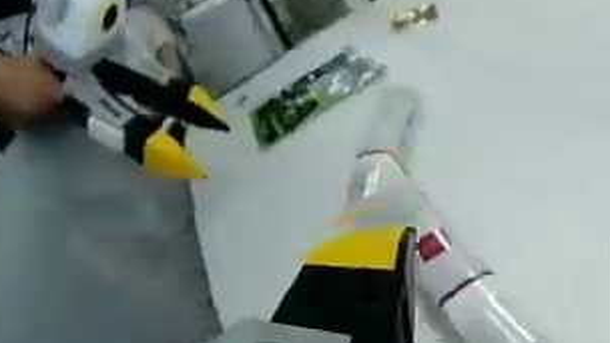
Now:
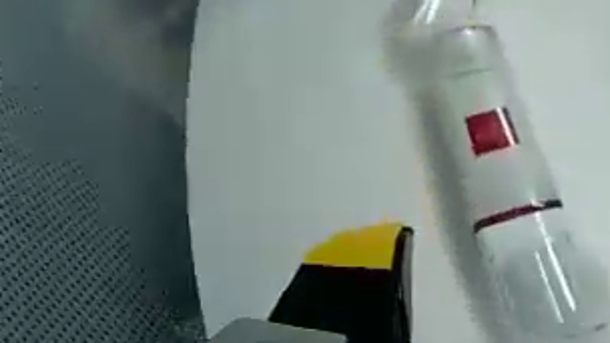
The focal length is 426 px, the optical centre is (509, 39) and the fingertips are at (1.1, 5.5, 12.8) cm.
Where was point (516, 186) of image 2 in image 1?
[457, 271]
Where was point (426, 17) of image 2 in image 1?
[370, 192]
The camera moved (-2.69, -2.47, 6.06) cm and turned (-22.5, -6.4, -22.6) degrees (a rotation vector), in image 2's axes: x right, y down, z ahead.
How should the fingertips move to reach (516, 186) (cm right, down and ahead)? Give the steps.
Same point in image 1: (457, 271)
Lens distortion: too large to triangulate
Estimated depth ≈ 12.0 cm
Right of the camera ≈ 0.2 cm
Down from the camera ≈ 4.3 cm
From the fingertips = (right, down, depth) - fingertips = (0.2, 4.3, 12.0) - (1.1, 5.5, 12.8) = (-0.9, -1.2, -0.8) cm
If I closed now, would that point be between the fingertips? maybe
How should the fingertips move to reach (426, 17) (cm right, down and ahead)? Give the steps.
Same point in image 1: (370, 192)
Lens distortion: too large to triangulate
Estimated depth ≈ 18.2 cm
Right of the camera = (x - centre x) × depth / focal length = (426 - 509) × 18.2 / 426 = -3.5 cm
Down from the camera = (y - centre y) × depth / focal length = (17 - 39) × 18.2 / 426 = -0.9 cm
From the fingertips = (right, down, depth) - fingertips = (-3.5, -0.9, 18.2) - (1.1, 5.5, 12.8) = (-4.6, -6.4, 5.4) cm
If I closed now, would that point be between the fingertips? no
